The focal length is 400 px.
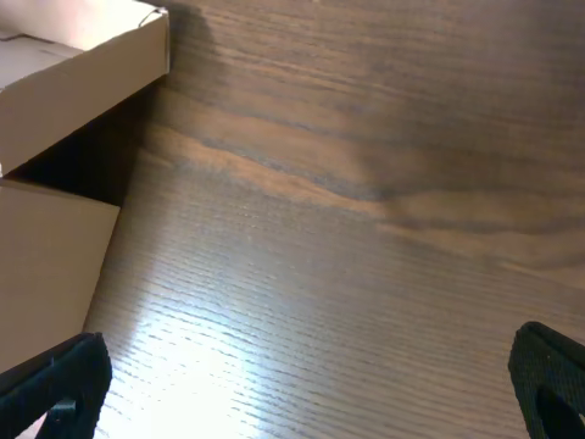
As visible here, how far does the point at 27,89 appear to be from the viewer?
16.5cm

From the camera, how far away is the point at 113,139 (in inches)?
10.72

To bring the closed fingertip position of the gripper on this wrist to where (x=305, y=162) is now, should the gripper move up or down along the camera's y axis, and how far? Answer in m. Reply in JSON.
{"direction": "up", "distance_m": 0.071}

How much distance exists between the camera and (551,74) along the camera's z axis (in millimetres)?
236

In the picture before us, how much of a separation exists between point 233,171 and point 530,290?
19.6 centimetres

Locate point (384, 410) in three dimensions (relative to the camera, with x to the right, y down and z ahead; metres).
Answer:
(0.056, 0.115, 0.236)

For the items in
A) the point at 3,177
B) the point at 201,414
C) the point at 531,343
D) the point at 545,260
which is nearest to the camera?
the point at 531,343

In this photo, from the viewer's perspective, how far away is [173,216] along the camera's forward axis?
0.862ft

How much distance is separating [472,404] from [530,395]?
166 millimetres

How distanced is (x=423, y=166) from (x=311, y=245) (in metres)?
0.085

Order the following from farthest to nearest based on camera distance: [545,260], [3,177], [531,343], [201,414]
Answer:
[201,414] → [545,260] → [3,177] → [531,343]

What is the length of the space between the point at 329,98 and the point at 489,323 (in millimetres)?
170

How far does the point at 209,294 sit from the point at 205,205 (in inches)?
2.27

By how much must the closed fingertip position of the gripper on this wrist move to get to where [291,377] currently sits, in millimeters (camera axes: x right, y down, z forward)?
(-3, 63, 150)

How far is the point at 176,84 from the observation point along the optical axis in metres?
0.269

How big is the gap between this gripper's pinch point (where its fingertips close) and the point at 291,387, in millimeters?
165

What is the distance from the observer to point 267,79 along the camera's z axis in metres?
0.260

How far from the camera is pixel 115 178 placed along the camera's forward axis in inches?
10.64

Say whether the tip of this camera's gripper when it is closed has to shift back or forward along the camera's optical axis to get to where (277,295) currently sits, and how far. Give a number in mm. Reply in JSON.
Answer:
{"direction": "forward", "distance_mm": 155}

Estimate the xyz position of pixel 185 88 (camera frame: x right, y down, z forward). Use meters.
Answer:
(-0.072, -0.088, 0.268)

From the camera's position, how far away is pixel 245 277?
0.254 m

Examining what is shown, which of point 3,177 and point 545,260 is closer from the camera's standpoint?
point 3,177

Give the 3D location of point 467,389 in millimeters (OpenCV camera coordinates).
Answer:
(104, 101, 230)

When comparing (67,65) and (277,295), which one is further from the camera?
(277,295)

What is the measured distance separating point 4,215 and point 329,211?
0.168 meters

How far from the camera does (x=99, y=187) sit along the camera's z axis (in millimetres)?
271
